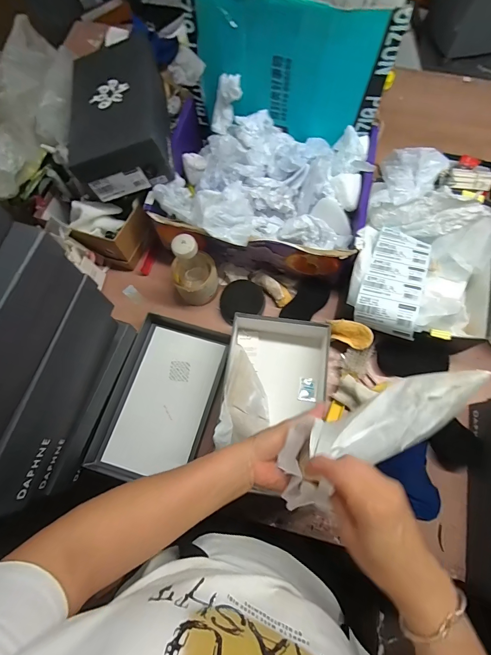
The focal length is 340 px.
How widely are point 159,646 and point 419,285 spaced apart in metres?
0.59

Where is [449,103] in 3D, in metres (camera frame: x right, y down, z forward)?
(0.520, -0.573, 0.858)

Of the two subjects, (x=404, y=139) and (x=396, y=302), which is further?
(x=404, y=139)

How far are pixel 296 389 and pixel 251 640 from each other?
0.44 metres

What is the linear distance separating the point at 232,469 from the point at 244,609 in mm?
130

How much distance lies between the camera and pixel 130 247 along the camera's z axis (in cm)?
70.1

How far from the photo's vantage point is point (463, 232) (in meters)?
0.65

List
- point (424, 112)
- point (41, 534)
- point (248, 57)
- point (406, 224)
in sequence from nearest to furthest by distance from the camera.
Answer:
1. point (41, 534)
2. point (248, 57)
3. point (406, 224)
4. point (424, 112)

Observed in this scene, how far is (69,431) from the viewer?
544mm

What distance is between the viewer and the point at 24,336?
356 mm

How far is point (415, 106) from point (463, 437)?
825 millimetres

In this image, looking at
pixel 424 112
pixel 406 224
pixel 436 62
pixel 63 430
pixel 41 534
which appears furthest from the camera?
pixel 436 62

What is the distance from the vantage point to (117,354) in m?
0.61

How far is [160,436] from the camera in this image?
2.051 feet

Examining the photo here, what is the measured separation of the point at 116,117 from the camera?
0.60 m

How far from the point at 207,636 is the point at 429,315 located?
1.770ft

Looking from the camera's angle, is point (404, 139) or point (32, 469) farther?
point (404, 139)

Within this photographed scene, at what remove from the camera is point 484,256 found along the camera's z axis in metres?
0.65

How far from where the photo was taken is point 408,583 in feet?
0.87

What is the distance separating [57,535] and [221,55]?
0.76m

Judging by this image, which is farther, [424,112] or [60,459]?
[424,112]

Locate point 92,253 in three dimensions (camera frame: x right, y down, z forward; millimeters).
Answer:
(-321, -156, 707)

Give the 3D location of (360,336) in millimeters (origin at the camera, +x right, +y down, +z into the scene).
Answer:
(214, 18, 625)
